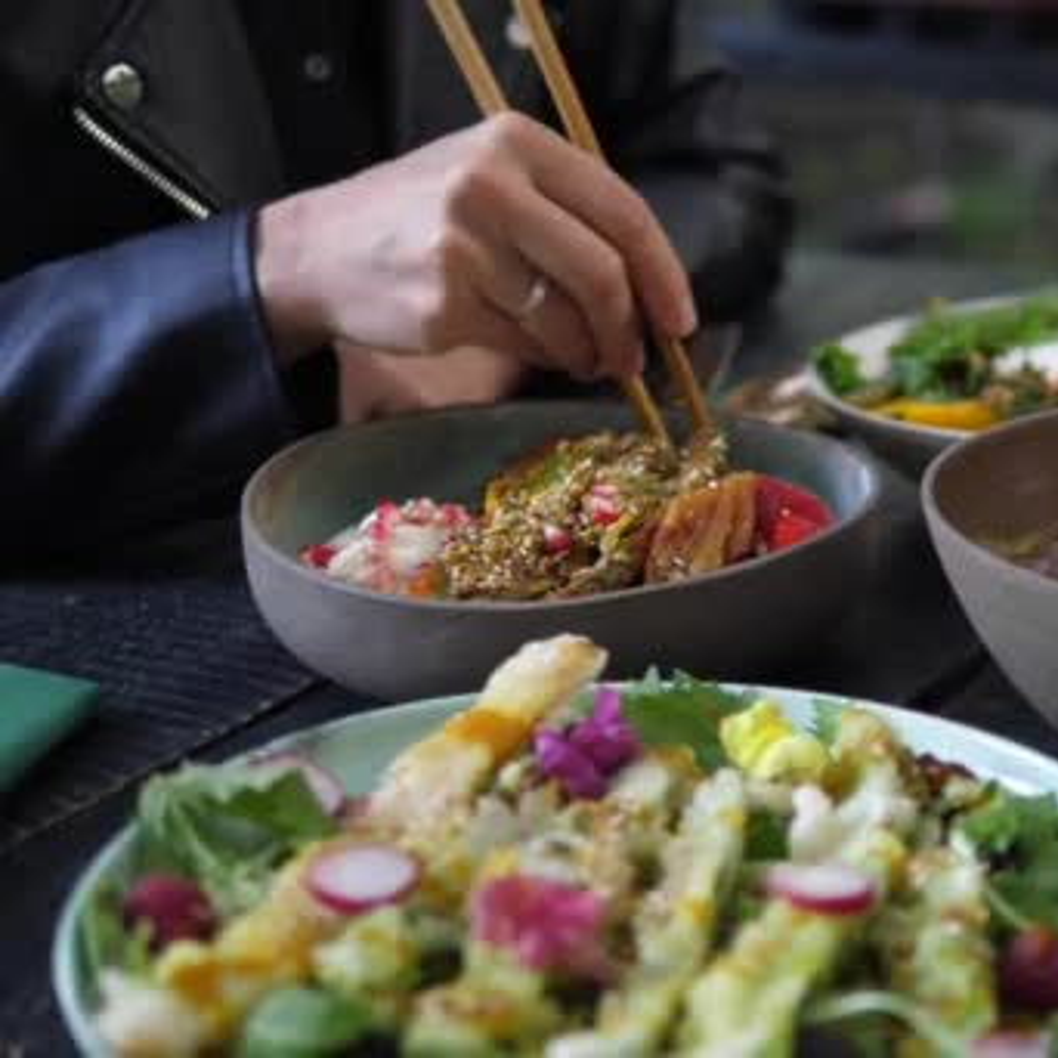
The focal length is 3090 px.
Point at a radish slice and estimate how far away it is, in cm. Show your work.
Pixel: (360, 877)
Endpoints: (307, 883), (416, 870)
Size in the image = sqrt((416 - 307)^2 + (883 - 870)^2) = 110 px
Physical size: about 2.6 cm
Distance = focal length * physical size / size in the image = 3090 * 2.6 / 110 = 73.0 cm
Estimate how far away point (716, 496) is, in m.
0.935
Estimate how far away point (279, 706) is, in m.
0.933
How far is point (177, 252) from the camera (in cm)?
102.2
